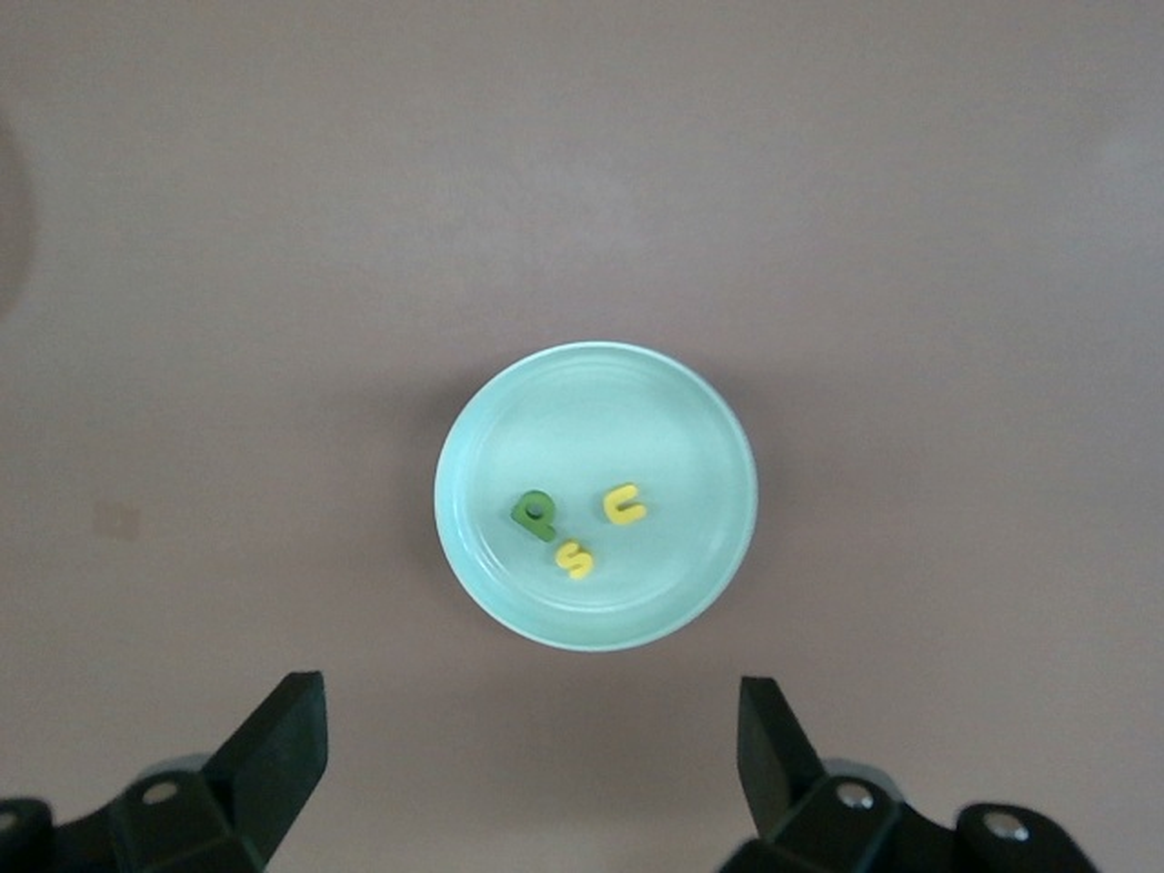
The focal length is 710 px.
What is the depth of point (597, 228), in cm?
43.1
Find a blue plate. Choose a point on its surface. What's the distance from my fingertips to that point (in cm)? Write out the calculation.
Where the fingertips would meet: at (540, 695), depth ≈ 16.4 cm
Blue plate: at (559, 555), depth ≈ 46.3 cm
Ahead = object depth - fingertip depth = 46.3 - 16.4 = 29.9 cm
Right of the fingertips ≈ -0.7 cm
Down from the fingertips ≈ 1.7 cm
Total distance = √(ahead² + right² + down²) = √(29.9² + (-0.7)² + 1.7²) = 30.0 cm
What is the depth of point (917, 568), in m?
0.477
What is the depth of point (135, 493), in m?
0.458
